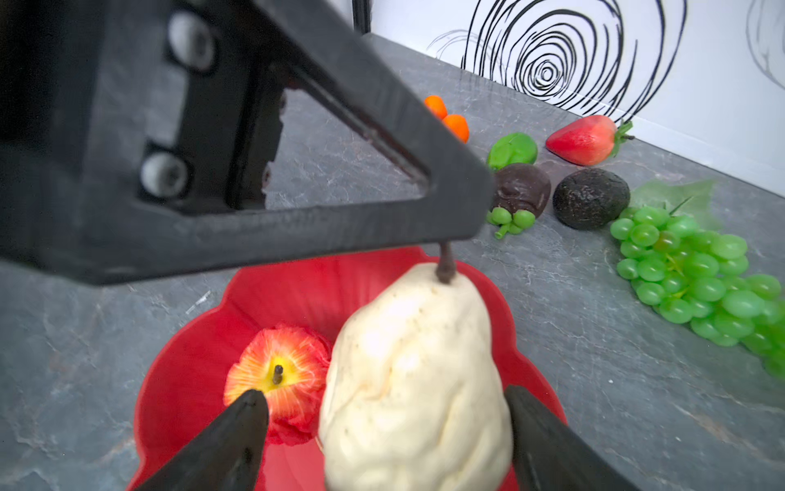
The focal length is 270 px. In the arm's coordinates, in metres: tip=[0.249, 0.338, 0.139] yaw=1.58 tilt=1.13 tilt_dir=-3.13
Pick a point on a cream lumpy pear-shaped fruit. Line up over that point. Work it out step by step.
Cream lumpy pear-shaped fruit: pixel (415, 430)
Where the gripper would land: (380, 400)
Gap right in the image ≈ 0.010 m
Gap up in the image ≈ -0.011 m
Image right, in the arm's axes = (cos(yaw), sin(yaw)) = (cos(1.58), sin(1.58)) = (-0.009, 1.000)
Image up, in the arm's axes = (-sin(yaw), cos(yaw)) = (-1.000, -0.009)
Move = gap right × image right + gap up × image up = 0.010 × (-0.009, 1.000) + (-0.011) × (-1.000, -0.009) = (0.011, 0.010) m
Goal = tip + move = (0.249, 0.338) + (0.011, 0.010) = (0.260, 0.348) m
Distance to move = √(0.011² + 0.010²) = 0.015 m
Lined up before the move (within 0.02 m)? 0.015 < 0.02, so yes
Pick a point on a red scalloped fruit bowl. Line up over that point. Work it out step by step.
Red scalloped fruit bowl: pixel (312, 292)
Where the gripper would land: (380, 400)
Gap right in the image ≈ -0.060 m
Gap up in the image ≈ 0.099 m
Image right, in the arm's axes = (cos(yaw), sin(yaw)) = (cos(1.58), sin(1.58)) = (-0.009, 1.000)
Image up, in the arm's axes = (-sin(yaw), cos(yaw)) = (-1.000, -0.009)
Move = gap right × image right + gap up × image up = -0.060 × (-0.009, 1.000) + 0.099 × (-1.000, -0.009) = (-0.098, -0.061) m
Goal = tip + move = (0.249, 0.338) + (-0.098, -0.061) = (0.151, 0.277) m
Distance to move = √((-0.098)² + (-0.061)²) = 0.115 m
Lined up before the move (within 0.02 m)? 0.115 ≥ 0.02, so no
